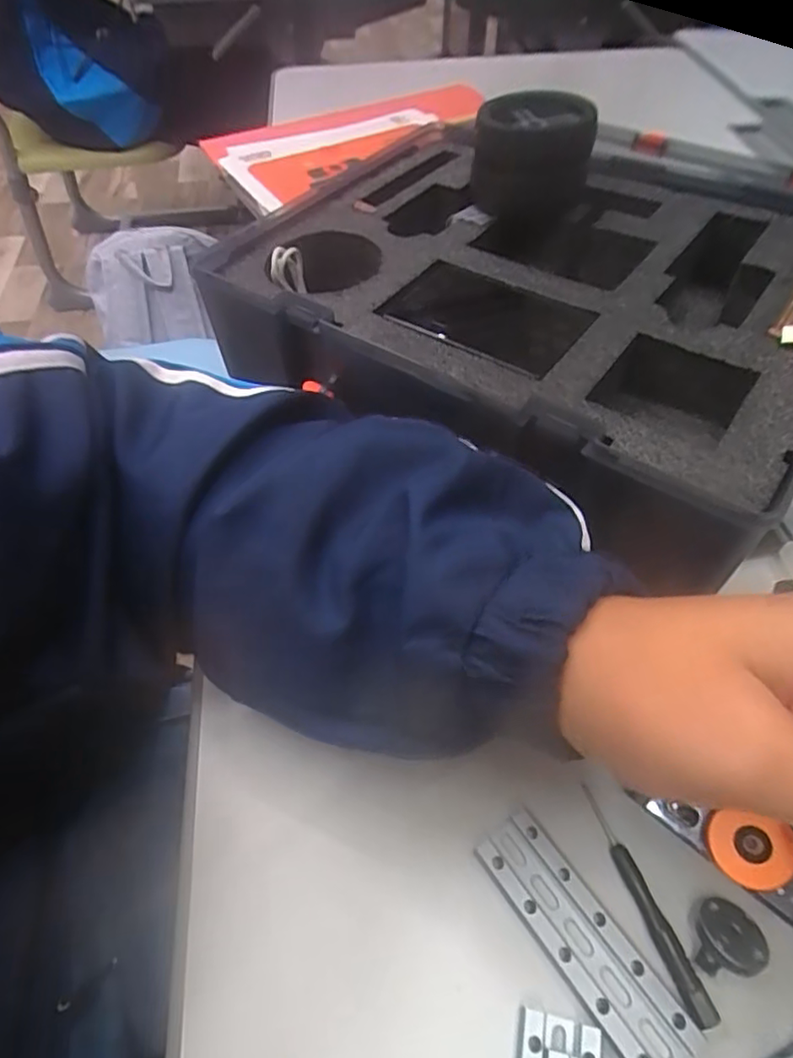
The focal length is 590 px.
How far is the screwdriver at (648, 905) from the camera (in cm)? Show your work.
Edge pixels: (582, 785), (711, 1028)
True span across the view ≈ 9.4 cm
Apparent span = √((711 − 582)² + (1028 − 785)²) = 275 px
Depth = focal length × true span / apparent span = 590 × 9.4 / 275 = 20.2 cm
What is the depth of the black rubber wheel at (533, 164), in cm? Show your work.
Edge pixels: (533, 90), (533, 220)
True span across the view ≈ 7.6 cm
Apparent span = 220 − 90 = 130 px
Depth = focal length × true span / apparent span = 590 × 7.6 / 130 = 34.5 cm
